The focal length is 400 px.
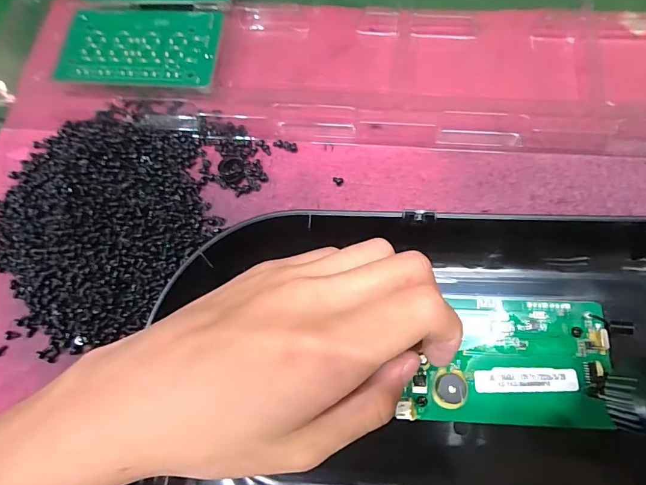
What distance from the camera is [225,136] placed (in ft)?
0.845

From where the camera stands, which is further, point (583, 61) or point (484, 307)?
point (583, 61)

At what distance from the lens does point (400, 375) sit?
0.160 meters

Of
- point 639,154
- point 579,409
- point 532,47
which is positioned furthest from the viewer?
point 532,47

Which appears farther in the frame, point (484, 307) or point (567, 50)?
point (567, 50)

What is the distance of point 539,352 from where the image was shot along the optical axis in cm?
19.9

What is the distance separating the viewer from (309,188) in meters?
0.246

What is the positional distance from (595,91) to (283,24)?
8.23 inches

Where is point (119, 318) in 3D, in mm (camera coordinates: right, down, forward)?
(-111, 42, 229)

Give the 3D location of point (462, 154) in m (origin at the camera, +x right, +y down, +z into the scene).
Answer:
(0.087, -0.054, 0.241)

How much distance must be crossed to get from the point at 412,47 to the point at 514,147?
0.097 meters

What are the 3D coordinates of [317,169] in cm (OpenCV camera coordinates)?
(-0.2, -4.5, 24.9)

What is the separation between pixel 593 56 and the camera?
246mm

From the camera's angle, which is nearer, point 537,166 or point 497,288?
point 497,288

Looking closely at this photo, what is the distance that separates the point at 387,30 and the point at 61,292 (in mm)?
257

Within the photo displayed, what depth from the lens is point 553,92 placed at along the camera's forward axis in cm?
24.5

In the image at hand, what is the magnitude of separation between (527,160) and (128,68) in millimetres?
259

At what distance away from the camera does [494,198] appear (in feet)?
0.759

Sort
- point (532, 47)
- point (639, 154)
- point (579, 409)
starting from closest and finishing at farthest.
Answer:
1. point (579, 409)
2. point (639, 154)
3. point (532, 47)

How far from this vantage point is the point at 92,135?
0.256m

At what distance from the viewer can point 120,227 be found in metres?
0.229

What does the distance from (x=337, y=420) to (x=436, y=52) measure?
237 mm

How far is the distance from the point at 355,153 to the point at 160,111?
13.0cm
